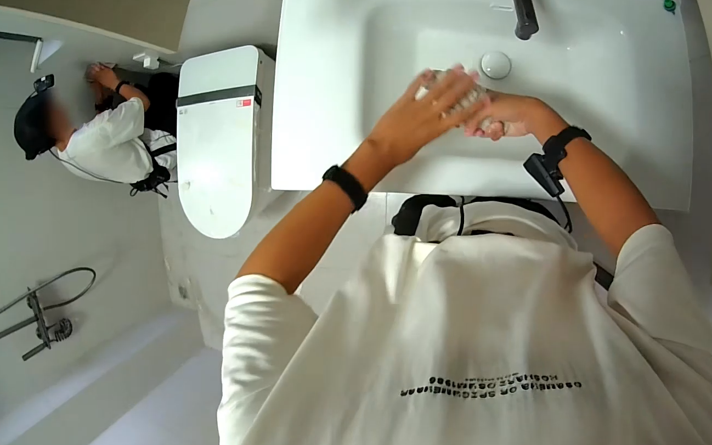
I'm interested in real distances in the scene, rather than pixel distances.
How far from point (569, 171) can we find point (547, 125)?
0.246 ft

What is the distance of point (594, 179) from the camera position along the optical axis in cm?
33.2

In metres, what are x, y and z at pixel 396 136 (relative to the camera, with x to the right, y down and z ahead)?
(0.052, -0.114, 0.437)

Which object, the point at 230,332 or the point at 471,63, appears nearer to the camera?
the point at 230,332

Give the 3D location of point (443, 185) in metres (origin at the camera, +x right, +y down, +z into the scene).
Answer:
(0.159, -0.068, 0.601)

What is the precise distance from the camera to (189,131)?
1154 mm

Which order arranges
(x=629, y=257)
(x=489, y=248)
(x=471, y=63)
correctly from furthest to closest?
(x=471, y=63) > (x=489, y=248) > (x=629, y=257)

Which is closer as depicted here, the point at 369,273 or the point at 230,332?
the point at 230,332

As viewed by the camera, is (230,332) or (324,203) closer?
(230,332)

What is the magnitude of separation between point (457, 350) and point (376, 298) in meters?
0.130

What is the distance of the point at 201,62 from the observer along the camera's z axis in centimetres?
109.1

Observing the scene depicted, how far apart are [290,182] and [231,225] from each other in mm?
656

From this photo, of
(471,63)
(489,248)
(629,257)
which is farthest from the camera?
(471,63)

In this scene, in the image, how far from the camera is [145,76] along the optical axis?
4.257 feet

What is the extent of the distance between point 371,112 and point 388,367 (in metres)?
0.473

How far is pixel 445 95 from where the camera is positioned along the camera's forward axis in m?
0.418

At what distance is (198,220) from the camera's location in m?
1.240

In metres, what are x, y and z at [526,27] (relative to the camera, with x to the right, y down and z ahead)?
(0.242, -0.286, 0.386)

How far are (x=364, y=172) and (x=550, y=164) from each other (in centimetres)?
25.6

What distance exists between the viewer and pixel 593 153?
33.9cm

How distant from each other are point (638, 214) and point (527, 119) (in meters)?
0.214

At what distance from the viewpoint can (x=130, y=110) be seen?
1.050 m

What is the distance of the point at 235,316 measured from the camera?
0.345 meters
